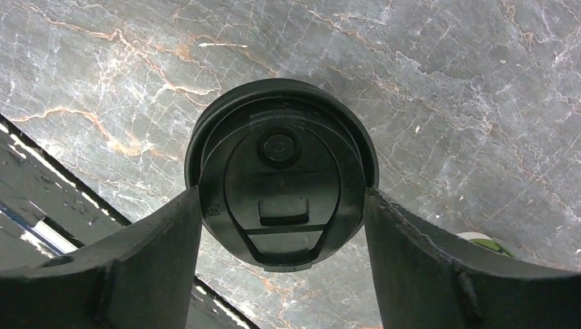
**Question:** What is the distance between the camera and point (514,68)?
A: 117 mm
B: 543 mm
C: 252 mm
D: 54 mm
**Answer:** C: 252 mm

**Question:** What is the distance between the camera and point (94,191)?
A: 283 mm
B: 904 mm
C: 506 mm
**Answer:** A: 283 mm

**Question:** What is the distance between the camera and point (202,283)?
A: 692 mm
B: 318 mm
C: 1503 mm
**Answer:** B: 318 mm

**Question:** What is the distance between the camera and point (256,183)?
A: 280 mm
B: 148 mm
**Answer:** B: 148 mm

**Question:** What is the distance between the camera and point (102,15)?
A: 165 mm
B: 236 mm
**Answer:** B: 236 mm

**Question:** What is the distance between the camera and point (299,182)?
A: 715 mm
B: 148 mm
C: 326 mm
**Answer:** B: 148 mm

